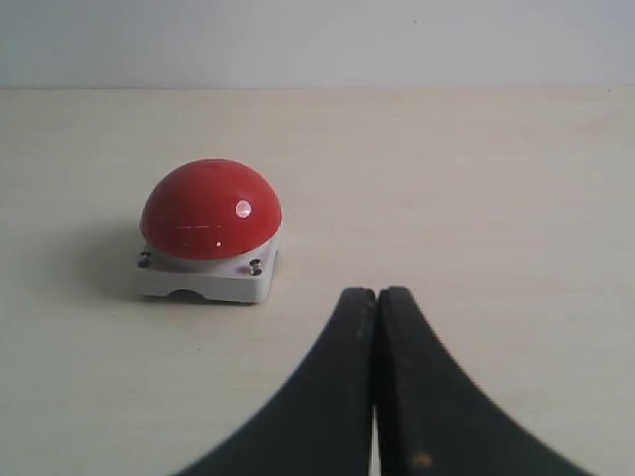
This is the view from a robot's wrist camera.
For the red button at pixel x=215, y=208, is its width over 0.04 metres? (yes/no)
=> Yes.
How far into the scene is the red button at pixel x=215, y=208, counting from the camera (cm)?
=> 35.5
